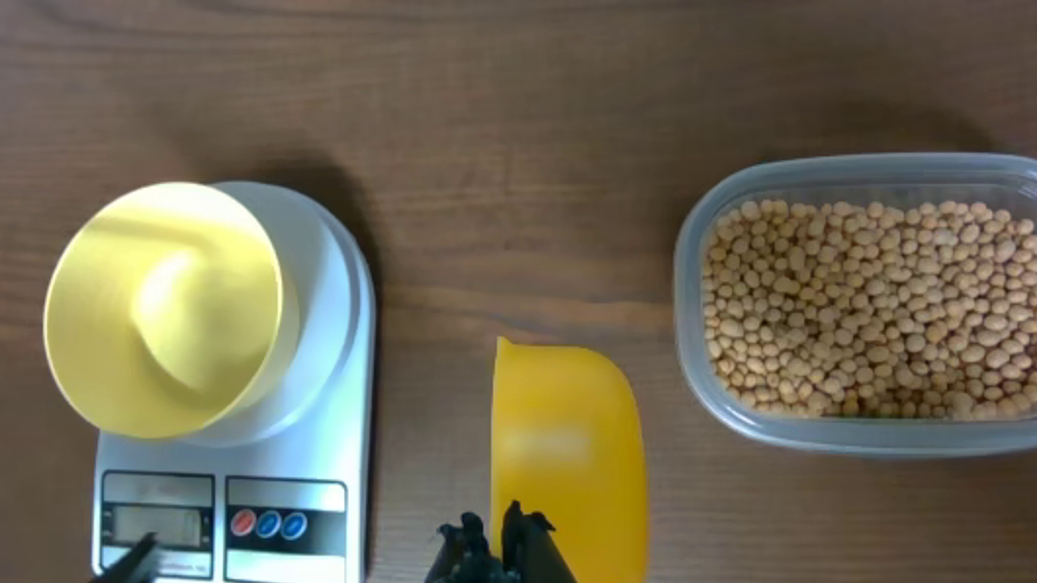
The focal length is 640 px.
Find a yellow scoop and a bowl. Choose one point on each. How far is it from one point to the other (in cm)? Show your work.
Yellow scoop: at (566, 447), depth ≈ 11.5 cm
Bowl: at (1018, 184), depth ≈ 25.3 cm
Offset in the image plane ≈ 21.8 cm
Depth offset = 25.3 - 11.5 = 13.8 cm
Total distance = √(offset in the image plane² + depth offset²) = √(21.8² + 13.8²) = 25.8 cm
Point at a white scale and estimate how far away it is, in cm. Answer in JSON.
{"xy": [247, 492], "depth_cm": 33.0}
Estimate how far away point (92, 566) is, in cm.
35.9
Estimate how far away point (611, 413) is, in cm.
11.9
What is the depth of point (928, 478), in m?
0.300
